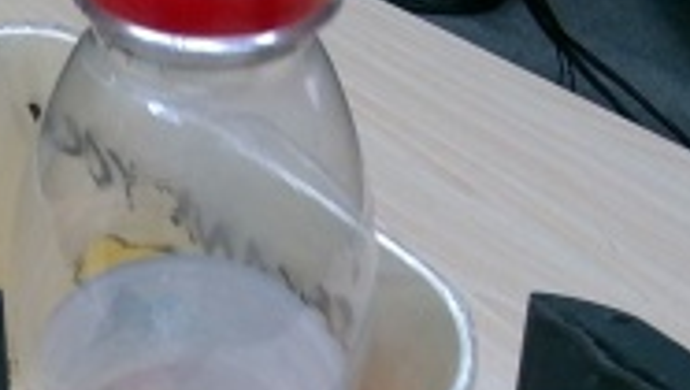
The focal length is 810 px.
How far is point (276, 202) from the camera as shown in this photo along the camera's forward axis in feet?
0.369

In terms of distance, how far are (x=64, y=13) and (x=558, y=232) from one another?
30.5 centimetres

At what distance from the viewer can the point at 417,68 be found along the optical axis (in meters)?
0.484

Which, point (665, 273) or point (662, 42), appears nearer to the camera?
point (665, 273)

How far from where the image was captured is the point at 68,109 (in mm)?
113

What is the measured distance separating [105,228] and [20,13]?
411mm

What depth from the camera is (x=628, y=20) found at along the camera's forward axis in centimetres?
183.6

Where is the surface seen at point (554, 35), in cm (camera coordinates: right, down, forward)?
(40.2, -31.0, 175.4)

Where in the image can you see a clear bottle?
(194, 273)

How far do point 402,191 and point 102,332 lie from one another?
29.6cm

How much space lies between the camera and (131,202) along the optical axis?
110mm

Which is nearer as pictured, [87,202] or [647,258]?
[87,202]

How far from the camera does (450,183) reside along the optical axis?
41.6 centimetres

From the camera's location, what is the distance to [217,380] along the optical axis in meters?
0.120

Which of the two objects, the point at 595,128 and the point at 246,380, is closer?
the point at 246,380

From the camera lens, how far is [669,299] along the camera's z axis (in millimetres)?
381

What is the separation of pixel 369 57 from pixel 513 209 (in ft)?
0.440

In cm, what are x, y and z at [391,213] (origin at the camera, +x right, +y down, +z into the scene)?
(2.0, 0.9, 39.2)
